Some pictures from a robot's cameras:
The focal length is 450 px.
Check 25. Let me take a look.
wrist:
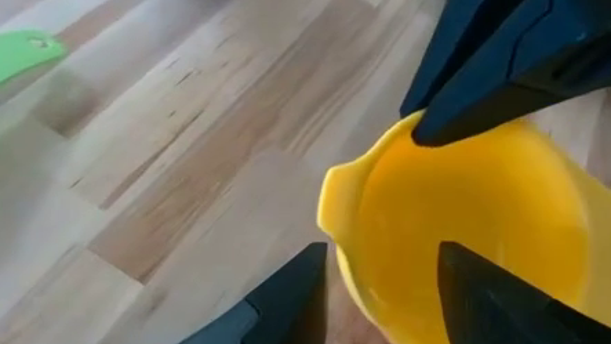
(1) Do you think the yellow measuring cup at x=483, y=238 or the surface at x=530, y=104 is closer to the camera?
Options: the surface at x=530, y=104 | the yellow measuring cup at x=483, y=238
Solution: the surface at x=530, y=104
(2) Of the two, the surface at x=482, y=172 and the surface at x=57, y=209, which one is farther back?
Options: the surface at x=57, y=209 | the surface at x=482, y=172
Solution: the surface at x=57, y=209
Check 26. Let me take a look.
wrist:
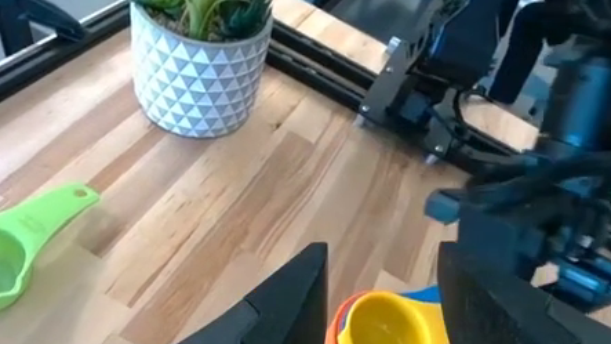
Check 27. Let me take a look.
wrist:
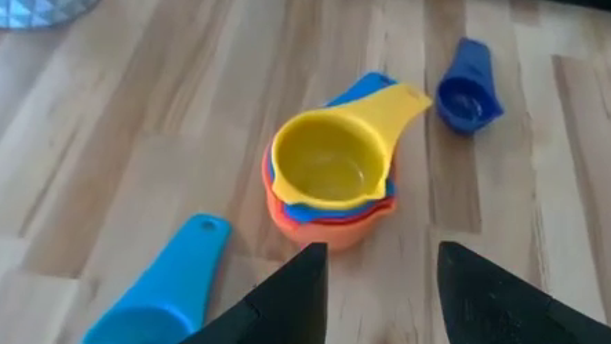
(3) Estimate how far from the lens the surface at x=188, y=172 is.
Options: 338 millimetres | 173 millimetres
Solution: 338 millimetres
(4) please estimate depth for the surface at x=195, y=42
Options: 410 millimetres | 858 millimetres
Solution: 410 millimetres
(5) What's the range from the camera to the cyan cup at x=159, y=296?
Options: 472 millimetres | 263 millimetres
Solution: 263 millimetres
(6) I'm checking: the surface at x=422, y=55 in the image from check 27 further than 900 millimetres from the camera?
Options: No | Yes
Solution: No
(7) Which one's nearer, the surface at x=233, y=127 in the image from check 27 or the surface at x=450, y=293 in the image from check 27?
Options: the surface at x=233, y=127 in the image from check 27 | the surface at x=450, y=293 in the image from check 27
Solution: the surface at x=450, y=293 in the image from check 27
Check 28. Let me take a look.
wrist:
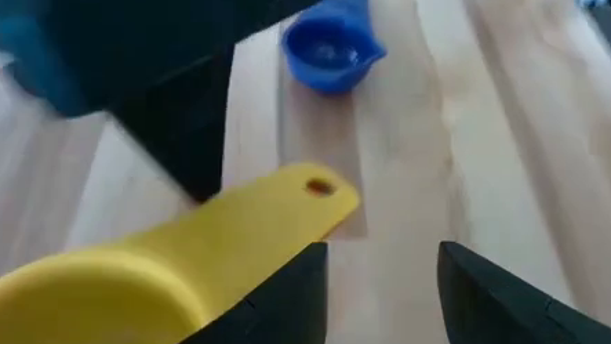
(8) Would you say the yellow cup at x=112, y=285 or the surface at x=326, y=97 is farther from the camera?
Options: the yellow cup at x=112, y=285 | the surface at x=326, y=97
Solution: the surface at x=326, y=97
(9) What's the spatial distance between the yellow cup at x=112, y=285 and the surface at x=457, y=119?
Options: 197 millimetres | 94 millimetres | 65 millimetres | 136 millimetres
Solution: 197 millimetres
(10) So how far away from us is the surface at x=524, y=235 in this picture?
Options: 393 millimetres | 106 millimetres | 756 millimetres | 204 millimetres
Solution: 204 millimetres
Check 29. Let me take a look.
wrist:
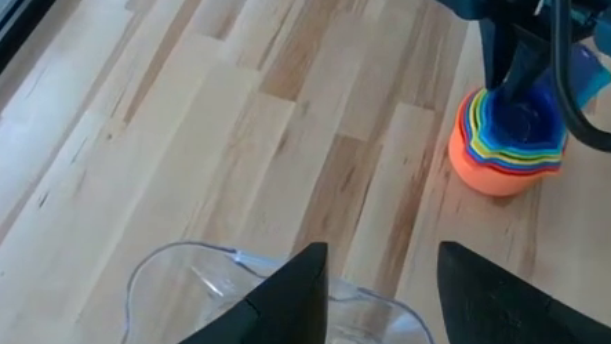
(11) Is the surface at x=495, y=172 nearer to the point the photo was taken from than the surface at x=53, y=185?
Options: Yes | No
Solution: Yes
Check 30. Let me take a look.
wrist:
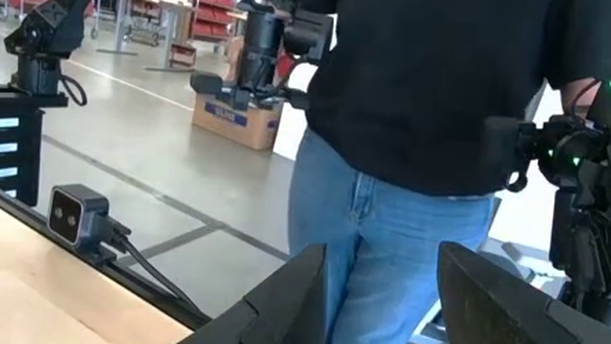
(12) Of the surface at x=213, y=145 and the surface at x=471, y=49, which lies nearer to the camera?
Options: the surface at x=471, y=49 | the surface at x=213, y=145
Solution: the surface at x=471, y=49
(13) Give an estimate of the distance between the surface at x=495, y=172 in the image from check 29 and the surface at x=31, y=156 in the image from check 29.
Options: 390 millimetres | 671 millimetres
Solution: 390 millimetres
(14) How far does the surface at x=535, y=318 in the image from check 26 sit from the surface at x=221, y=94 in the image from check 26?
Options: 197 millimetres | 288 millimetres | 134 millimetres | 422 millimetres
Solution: 422 millimetres
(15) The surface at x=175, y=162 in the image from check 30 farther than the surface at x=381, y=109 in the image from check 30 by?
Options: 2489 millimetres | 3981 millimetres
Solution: 2489 millimetres
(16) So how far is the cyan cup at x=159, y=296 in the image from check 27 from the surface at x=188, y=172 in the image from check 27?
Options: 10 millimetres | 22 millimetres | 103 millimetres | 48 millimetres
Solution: 103 millimetres
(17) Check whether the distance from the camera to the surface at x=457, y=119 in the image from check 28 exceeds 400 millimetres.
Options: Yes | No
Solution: No
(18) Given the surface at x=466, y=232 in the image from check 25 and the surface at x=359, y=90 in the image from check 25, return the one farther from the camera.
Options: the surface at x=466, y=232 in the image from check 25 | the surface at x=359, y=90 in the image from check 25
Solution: the surface at x=359, y=90 in the image from check 25
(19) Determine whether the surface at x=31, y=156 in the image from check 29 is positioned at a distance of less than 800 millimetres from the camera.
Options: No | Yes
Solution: Yes
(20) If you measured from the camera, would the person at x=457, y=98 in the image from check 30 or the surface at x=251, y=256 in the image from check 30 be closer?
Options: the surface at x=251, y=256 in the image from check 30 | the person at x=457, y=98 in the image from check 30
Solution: the person at x=457, y=98 in the image from check 30
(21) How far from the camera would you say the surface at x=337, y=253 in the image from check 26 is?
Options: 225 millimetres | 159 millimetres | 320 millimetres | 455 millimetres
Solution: 455 millimetres
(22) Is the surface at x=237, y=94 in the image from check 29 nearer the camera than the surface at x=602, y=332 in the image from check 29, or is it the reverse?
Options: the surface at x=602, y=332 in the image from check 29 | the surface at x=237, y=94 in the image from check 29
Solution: the surface at x=602, y=332 in the image from check 29
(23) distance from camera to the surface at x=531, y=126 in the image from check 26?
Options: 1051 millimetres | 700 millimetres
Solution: 700 millimetres
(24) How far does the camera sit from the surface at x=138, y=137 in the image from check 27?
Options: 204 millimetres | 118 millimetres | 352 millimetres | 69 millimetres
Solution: 352 millimetres
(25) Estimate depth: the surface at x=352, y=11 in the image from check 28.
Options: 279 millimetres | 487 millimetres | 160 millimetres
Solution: 279 millimetres
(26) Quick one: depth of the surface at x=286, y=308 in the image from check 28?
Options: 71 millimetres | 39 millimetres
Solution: 71 millimetres
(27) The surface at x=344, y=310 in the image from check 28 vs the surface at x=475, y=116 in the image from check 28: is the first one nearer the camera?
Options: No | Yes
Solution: Yes
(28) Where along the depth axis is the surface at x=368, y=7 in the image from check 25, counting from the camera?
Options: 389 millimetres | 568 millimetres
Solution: 389 millimetres
